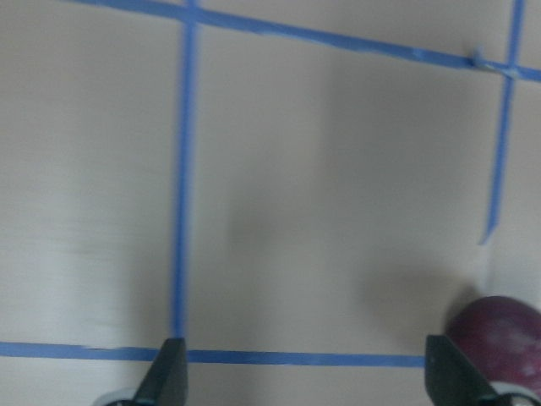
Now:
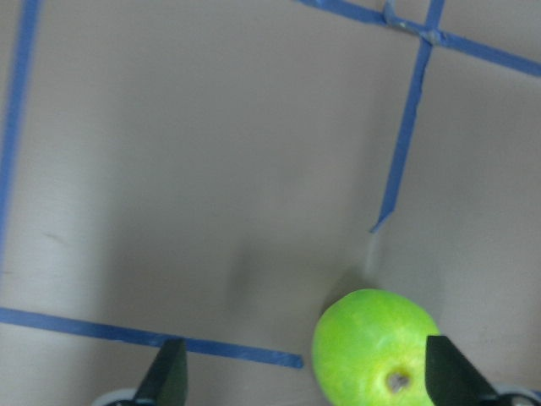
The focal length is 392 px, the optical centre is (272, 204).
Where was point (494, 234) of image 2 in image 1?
out of view
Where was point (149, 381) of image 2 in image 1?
on the gripper
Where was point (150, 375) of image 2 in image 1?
on the gripper
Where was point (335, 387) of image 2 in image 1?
hidden
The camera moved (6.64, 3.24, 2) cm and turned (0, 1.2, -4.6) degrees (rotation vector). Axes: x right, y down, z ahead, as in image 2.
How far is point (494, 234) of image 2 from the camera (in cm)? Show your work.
In image 1: out of view, so can't triangulate
Depth by eye: about 28.7 cm
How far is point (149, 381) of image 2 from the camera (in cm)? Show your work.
In image 1: it moves with the camera, so can't triangulate
Depth by eye: about 11.6 cm
